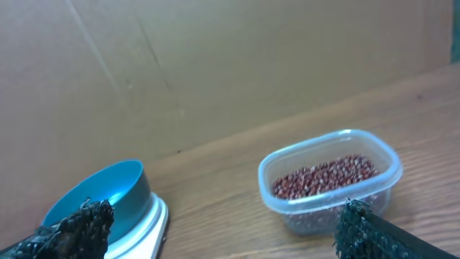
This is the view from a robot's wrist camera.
The blue bowl at [118, 183] sits 42.6 centimetres from the gripper's fingertips.
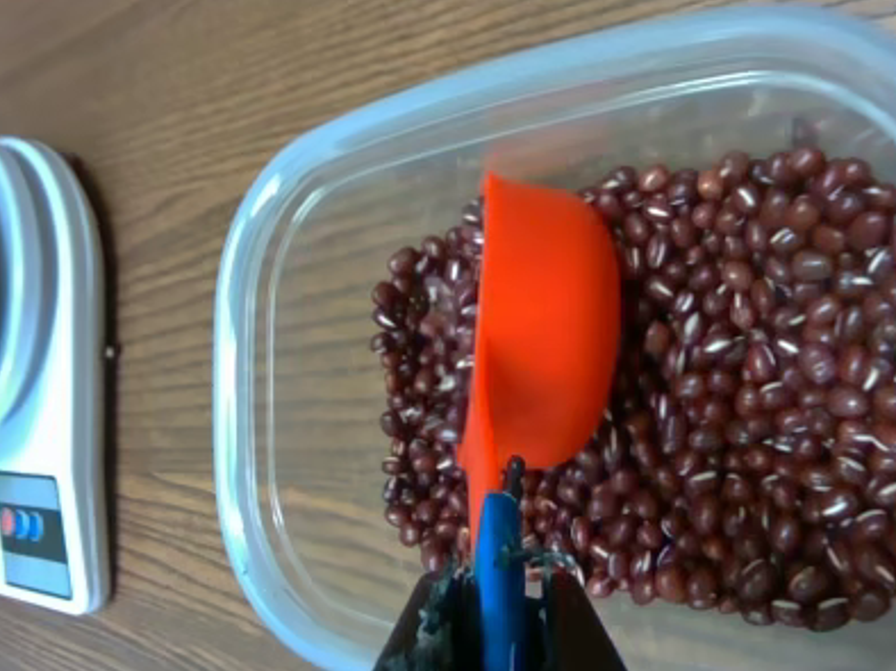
The scoop at [546, 328] sits 6.1 centimetres from the gripper's fingertips.
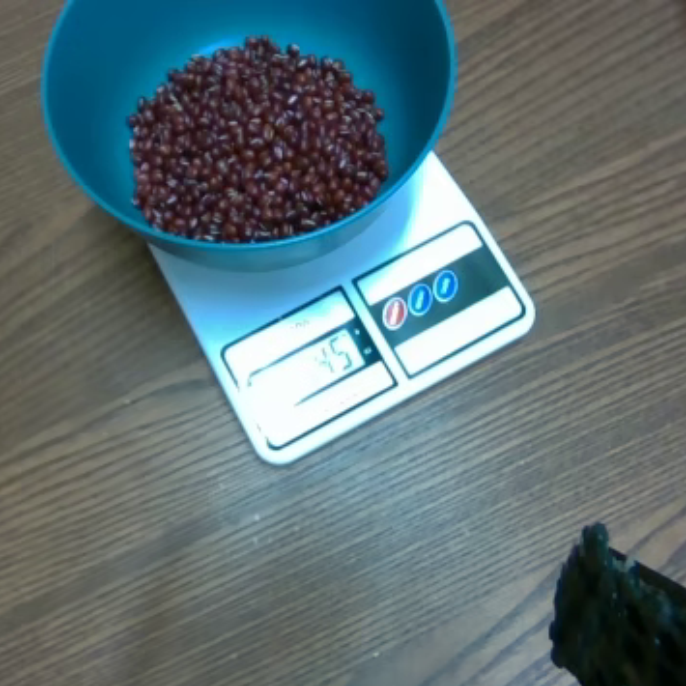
The bright blue bowl at [120, 39] sits 27.5 centimetres from the gripper's fingertips.
